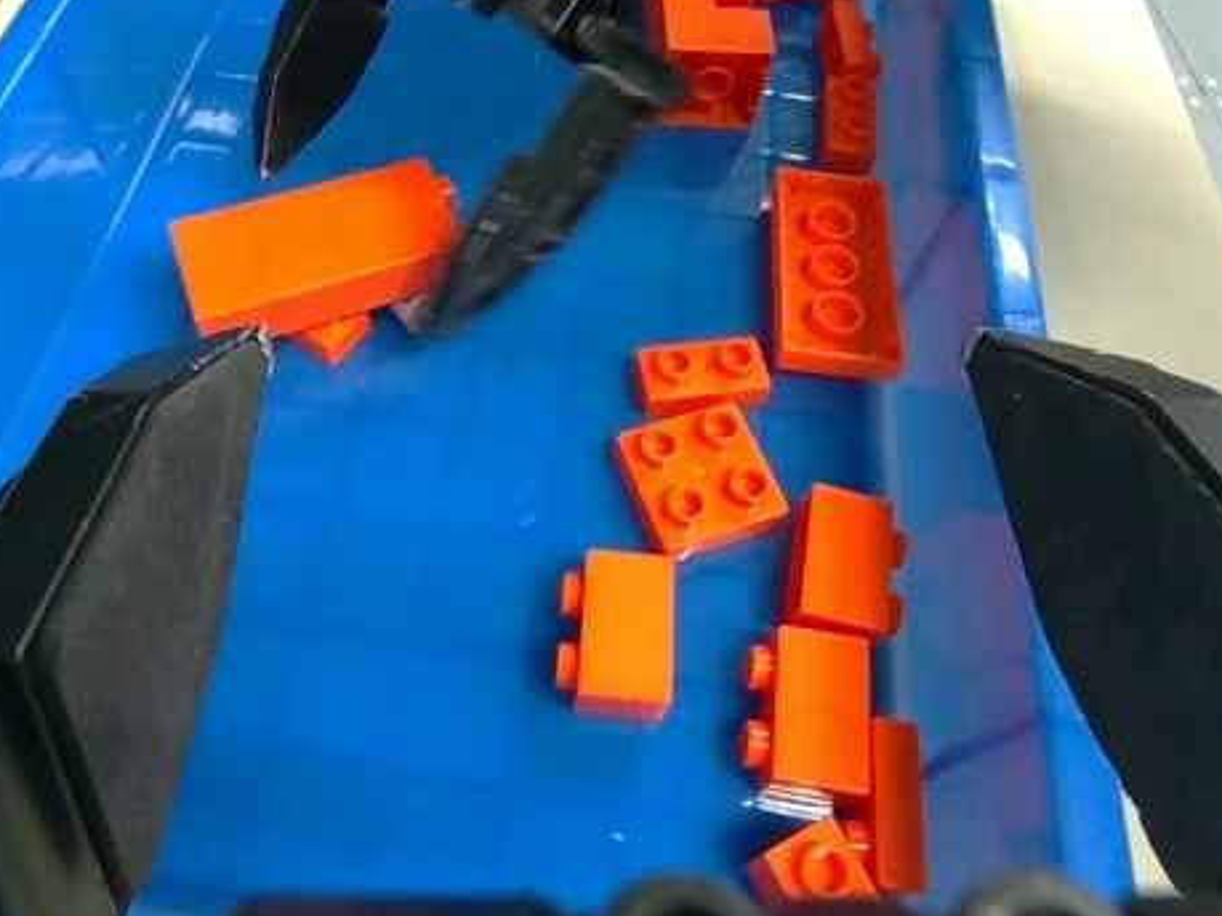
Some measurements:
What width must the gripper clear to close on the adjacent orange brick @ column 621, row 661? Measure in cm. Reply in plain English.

In reality, the adjacent orange brick @ column 621, row 661 is 2 cm wide.

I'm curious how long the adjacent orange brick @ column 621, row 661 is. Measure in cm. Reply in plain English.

The estimated length of the adjacent orange brick @ column 621, row 661 is 3 cm.

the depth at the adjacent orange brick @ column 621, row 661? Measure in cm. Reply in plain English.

The adjacent orange brick @ column 621, row 661 appears at a camera distance of 20 cm.

